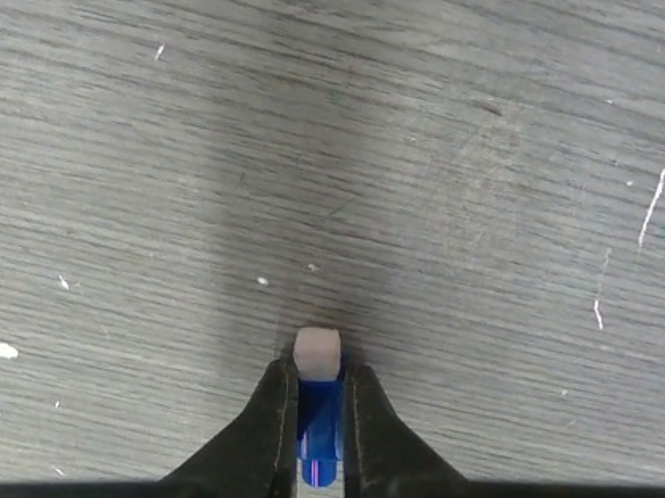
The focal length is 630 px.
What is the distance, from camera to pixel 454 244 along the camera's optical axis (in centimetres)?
13.7

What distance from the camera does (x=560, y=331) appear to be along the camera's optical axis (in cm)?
14.5

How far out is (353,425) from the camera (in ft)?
0.329

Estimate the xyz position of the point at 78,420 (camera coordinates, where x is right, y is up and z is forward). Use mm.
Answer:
(-64, -44, 155)

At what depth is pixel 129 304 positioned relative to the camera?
14.2cm

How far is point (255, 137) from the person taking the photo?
0.129 meters

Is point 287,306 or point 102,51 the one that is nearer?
point 102,51

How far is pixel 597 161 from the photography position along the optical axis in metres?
0.130

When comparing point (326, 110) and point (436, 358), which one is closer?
point (326, 110)

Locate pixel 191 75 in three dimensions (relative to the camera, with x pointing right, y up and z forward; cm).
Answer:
(-2.7, 3.3, 12.4)

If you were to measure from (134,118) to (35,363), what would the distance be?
0.216 feet

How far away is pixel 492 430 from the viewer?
15.6cm

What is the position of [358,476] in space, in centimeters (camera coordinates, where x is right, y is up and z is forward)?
(0.3, -3.0, 7.9)

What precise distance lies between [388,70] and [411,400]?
7.8 centimetres

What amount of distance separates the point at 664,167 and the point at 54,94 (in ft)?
0.409

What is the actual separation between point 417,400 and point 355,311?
0.029m

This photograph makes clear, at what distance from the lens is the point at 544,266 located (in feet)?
0.457

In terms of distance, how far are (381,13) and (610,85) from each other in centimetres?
4.7

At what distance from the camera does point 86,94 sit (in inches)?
4.93

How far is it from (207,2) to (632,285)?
0.108 metres
